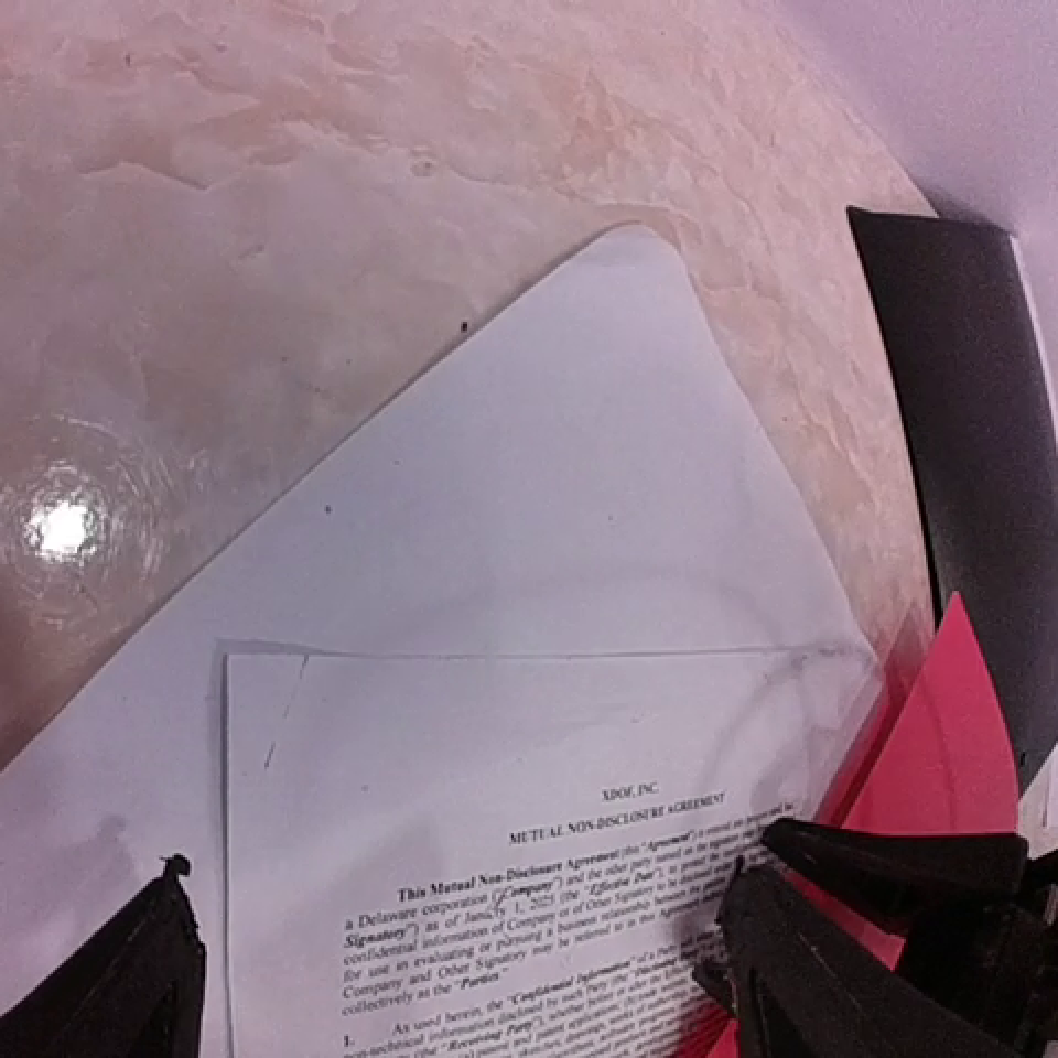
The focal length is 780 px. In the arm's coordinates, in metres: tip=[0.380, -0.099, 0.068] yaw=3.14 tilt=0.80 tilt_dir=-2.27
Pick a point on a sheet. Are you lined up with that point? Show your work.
Sheet: at (486, 849)
Spot straight below the gripper: (292, 824)
Gap right in the picture ~ 0.046 m
Gap up in the picture ~ -0.013 m
Picture right, in the arm's axes = (cos(yaw), sin(yaw)) = (cos(3.14), sin(3.14)) = (-1.000, 0.002)
Picture up, in the arm's axes = (-sin(yaw), cos(yaw)) = (-0.002, -1.000)
Move = gap right * picture right + gap up * picture up = 0.046 * (-1.000, 0.002) + (-0.013) * (-0.002, -1.000) = (-0.046, 0.013) m
New position = tip + move = (0.380, -0.099) + (-0.046, 0.013) = (0.334, -0.086) m
Distance to move = sqrt((-0.046)**2 + 0.013**2) = 0.048 m
Lined up (within 0.02 m)? 0.048 >= 0.02, so no
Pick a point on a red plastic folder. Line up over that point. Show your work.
Red plastic folder: at (937, 772)
Spot straight below the gripper: (292, 824)
Gap right in the picture ~ 0.265 m
Gap up in the picture ~ -0.033 m (measured parallel to the ground, though from here the point appears above the landing spot)
Picture right, in the arm's axes = (cos(yaw), sin(yaw)) = (cos(3.14), sin(3.14)) = (-1.000, 0.002)
Picture up, in the arm's axes = (-sin(yaw), cos(yaw)) = (-0.002, -1.000)
Move = gap right * picture right + gap up * picture up = 0.265 * (-1.000, 0.002) + (-0.033) * (-0.002, -1.000) = (-0.265, 0.034) m
New position = tip + move = (0.380, -0.099) + (-0.265, 0.034) = (0.115, -0.065) m
Distance to move = sqrt((-0.265)**2 + 0.034**2) = 0.267 m
Lined up to begin with (within 0.02 m)? 0.267 >= 0.02, so no
